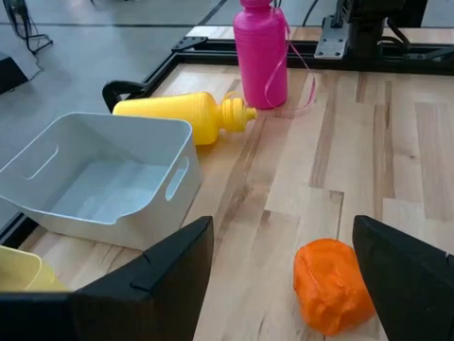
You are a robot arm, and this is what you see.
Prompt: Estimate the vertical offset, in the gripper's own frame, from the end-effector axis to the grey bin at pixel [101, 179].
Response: Down by 9.4 cm

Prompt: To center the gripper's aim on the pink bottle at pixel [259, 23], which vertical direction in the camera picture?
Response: Up

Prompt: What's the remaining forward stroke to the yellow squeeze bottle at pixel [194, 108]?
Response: ~31.4 cm

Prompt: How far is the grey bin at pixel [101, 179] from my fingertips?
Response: ~37.8 cm

